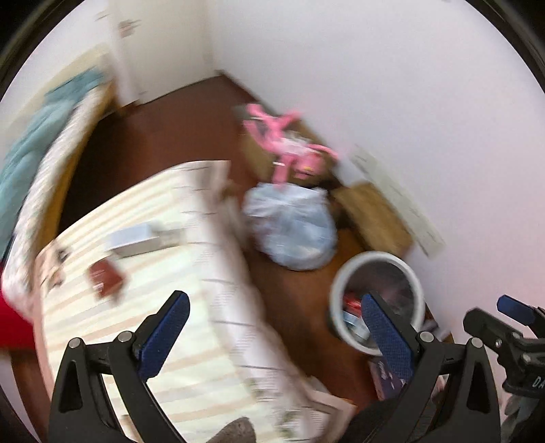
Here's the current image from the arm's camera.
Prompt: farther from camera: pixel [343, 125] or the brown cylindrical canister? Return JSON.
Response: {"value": null}

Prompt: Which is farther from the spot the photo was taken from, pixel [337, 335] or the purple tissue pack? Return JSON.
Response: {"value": null}

Prompt: Determine whether pixel [172, 253] is positioned farther from the camera than pixel [347, 347]. Return JSON.
Response: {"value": false}

Prompt: Tell me the distance from the viewpoint to the brown floor near [300, 299]. Give it in m. Return JSON.
Response: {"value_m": 0.687}

Prompt: At which pixel can you see a grey flat box, and how far away, in m? Return JSON.
Response: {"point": [136, 238], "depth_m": 0.283}

